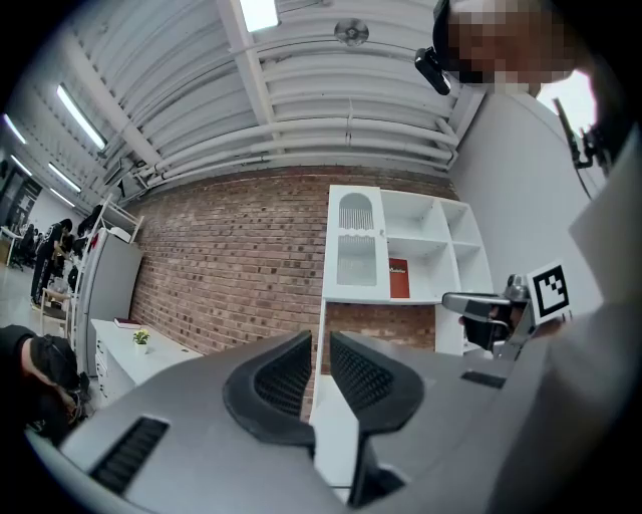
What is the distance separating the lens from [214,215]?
132.9 cm

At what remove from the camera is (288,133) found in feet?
3.997

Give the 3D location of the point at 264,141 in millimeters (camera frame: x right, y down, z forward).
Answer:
(-583, -1201, 1308)

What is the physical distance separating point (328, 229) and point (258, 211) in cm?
82.9

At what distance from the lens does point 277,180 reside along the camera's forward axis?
141.2cm

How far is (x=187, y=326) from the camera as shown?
957mm

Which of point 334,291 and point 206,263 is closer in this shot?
point 334,291

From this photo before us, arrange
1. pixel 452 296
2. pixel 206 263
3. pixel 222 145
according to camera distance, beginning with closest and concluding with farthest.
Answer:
1. pixel 452 296
2. pixel 206 263
3. pixel 222 145

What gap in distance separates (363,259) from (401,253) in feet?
1.289

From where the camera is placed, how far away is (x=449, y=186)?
128.8 cm

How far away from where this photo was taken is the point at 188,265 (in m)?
1.156

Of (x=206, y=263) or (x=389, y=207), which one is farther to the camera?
(x=206, y=263)

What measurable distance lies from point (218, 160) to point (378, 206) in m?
1.710

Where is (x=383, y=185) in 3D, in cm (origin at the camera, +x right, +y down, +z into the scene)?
(59.4, -66.8, 129.2)

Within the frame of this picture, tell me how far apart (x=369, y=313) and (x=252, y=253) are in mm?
961

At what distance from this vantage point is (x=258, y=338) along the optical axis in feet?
2.989

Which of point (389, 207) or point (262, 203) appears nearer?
point (389, 207)

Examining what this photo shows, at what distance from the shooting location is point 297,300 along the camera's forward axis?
98.6 cm

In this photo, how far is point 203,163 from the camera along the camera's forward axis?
1.317 m

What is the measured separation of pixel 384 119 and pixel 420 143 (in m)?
0.437

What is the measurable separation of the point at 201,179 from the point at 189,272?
4.434 feet

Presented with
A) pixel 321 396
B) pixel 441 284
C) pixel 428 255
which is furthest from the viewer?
pixel 428 255

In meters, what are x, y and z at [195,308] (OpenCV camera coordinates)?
(-1.033, 0.433, 1.010)
